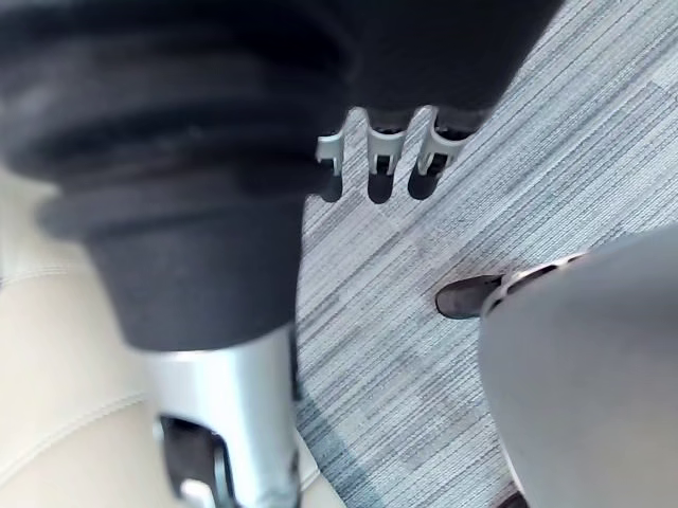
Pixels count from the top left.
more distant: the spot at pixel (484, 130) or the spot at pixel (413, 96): The spot at pixel (484, 130).
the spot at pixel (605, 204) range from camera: 50.5 centimeters.
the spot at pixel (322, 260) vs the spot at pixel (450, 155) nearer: The spot at pixel (450, 155).
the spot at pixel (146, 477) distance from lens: 29.8 centimeters.
